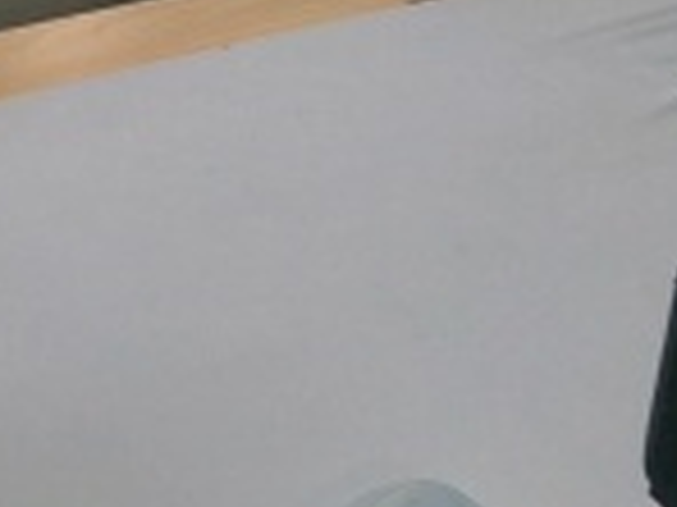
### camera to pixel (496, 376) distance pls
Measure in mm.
304 mm

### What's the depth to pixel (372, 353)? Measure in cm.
30.4 cm

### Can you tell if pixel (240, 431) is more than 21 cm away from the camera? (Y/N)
Y

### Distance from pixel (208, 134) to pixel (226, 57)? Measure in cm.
6.3 cm

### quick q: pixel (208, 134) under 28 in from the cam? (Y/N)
Y

